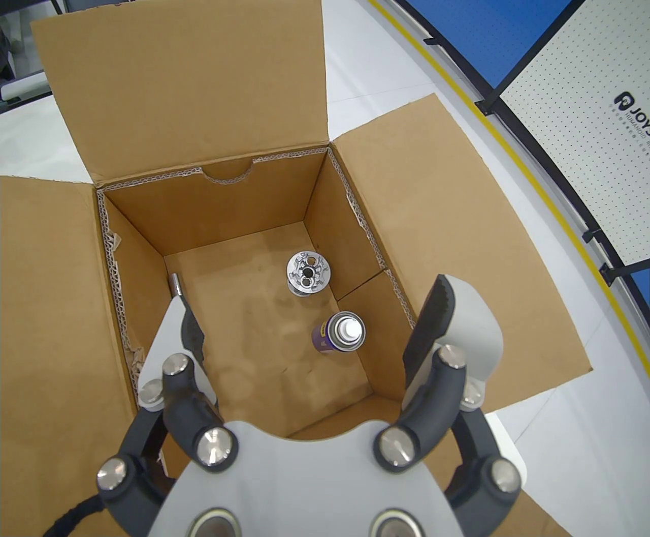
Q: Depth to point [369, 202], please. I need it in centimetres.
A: About 24 centimetres.
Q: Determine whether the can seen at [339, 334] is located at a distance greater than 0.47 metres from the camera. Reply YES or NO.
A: NO
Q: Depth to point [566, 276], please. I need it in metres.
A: Approximately 1.41 metres.
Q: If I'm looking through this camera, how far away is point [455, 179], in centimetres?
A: Maybe 23 centimetres.
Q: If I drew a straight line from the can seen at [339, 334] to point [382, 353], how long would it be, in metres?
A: Close to 0.08 metres.
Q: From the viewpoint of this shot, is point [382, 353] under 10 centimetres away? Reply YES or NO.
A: NO
